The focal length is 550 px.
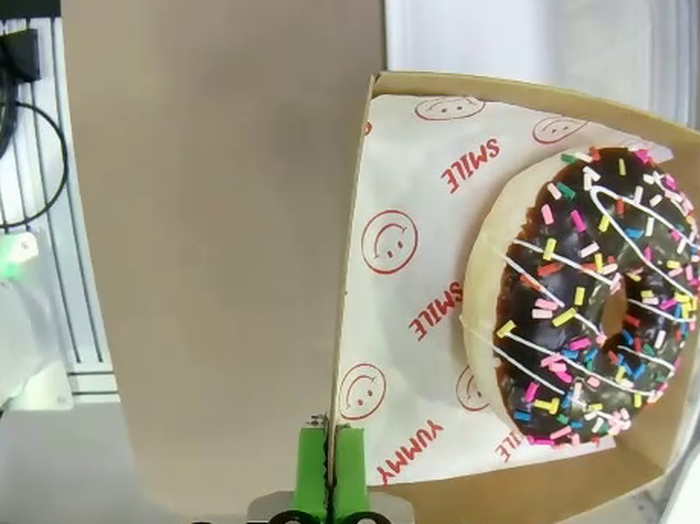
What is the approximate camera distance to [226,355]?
498 millimetres

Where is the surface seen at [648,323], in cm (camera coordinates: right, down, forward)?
(9.7, 1.8, 16.2)

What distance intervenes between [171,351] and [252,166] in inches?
7.33

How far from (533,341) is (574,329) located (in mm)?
13

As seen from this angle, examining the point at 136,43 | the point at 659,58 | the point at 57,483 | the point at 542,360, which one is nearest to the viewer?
the point at 542,360

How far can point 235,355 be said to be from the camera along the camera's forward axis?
0.50 m

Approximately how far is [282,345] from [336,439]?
14.88 inches

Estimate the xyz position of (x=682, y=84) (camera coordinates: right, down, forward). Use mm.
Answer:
(325, -177, 455)

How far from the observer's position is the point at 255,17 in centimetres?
40.4

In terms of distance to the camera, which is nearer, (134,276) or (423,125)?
(423,125)

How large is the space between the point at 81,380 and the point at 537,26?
65.5 centimetres

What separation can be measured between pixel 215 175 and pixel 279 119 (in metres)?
0.07

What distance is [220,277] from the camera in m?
0.47

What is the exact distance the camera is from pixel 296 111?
43.4 cm

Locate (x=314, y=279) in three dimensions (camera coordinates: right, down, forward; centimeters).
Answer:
(-3.0, 1.5, 48.4)

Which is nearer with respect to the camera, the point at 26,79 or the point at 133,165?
the point at 133,165

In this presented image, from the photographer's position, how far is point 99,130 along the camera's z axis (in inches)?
16.29

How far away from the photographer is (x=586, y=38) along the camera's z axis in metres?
0.43

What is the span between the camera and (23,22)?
0.48m

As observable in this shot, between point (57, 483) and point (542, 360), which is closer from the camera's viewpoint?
point (542, 360)

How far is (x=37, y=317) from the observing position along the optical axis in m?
0.59

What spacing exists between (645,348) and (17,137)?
620 millimetres

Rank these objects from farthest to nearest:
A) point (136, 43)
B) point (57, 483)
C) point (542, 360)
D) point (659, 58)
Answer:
point (57, 483) > point (659, 58) > point (136, 43) > point (542, 360)
